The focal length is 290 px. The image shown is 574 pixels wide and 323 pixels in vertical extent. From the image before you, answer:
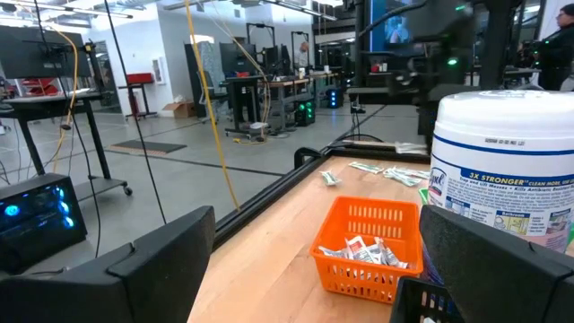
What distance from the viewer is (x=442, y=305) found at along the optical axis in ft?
0.830

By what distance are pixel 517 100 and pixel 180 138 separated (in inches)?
168.55

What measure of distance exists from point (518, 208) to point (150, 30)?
570.9 cm

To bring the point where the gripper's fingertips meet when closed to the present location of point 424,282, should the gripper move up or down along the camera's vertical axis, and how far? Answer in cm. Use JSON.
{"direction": "down", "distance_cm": 8.5}

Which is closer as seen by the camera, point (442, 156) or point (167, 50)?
point (442, 156)

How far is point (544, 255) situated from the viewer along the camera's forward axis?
66 mm

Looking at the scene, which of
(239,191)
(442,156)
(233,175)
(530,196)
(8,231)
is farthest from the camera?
(233,175)

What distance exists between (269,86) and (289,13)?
6.346 ft

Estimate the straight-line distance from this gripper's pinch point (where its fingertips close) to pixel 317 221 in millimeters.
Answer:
389

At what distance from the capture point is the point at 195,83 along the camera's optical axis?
507.8 centimetres

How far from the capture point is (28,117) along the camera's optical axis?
187.7cm

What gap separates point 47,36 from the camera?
1831 millimetres

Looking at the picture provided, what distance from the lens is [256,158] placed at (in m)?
3.096

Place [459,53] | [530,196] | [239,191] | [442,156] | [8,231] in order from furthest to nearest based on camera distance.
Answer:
[239,191] > [8,231] > [459,53] > [442,156] > [530,196]

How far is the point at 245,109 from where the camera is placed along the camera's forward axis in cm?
415.4

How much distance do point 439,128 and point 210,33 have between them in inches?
211.64

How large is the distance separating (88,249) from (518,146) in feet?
7.258

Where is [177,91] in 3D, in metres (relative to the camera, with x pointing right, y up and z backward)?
(-1.990, 1.314, -5.121)

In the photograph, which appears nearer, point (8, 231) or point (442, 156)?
point (442, 156)

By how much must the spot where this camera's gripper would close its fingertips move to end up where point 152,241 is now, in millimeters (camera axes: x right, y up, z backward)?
(-46, -1, 34)

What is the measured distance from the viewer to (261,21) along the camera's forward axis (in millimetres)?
5036

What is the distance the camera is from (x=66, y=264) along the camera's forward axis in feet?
5.521

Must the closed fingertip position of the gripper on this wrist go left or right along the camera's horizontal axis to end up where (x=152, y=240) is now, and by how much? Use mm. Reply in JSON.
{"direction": "left", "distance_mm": 46}

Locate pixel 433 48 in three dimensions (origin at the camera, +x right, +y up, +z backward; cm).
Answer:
(20.7, 16.9, -41.5)

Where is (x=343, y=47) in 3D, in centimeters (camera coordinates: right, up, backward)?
(90.1, 199.0, -487.5)

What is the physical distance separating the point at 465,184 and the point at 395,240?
0.182 m

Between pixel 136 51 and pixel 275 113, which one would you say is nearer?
pixel 275 113
